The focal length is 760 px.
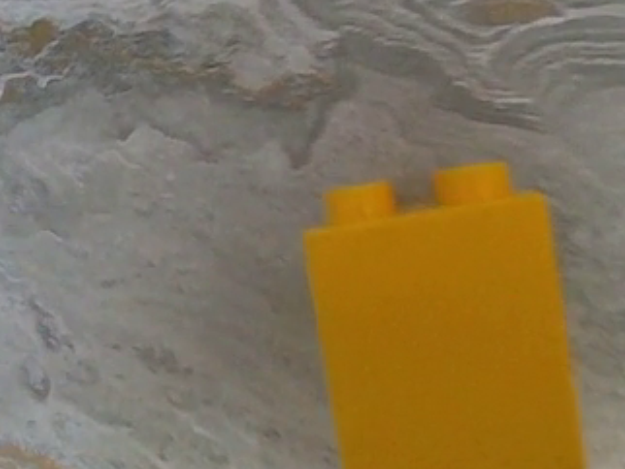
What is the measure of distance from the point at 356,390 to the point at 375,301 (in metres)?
0.01

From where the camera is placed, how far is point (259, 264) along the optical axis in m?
0.13

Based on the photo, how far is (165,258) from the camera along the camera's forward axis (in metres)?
0.13

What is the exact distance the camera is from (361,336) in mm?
106

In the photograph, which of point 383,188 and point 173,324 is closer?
point 383,188

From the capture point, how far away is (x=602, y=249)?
0.13 metres

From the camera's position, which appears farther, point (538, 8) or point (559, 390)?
point (538, 8)

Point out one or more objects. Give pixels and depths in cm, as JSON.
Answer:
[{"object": "small orange block", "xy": [453, 427], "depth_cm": 10.5}]

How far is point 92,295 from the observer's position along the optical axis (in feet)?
0.45

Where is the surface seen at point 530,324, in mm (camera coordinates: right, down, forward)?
(29, 12, 102)

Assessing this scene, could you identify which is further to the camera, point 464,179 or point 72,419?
point 72,419

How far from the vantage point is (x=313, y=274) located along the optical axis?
0.350 feet

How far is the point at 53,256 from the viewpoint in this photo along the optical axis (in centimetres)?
13.7

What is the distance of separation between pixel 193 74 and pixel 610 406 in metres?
0.09

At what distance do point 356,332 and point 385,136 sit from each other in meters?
0.04

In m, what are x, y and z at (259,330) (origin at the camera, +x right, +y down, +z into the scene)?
(-0.009, 0.017, 0.134)

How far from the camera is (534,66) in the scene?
0.12 metres
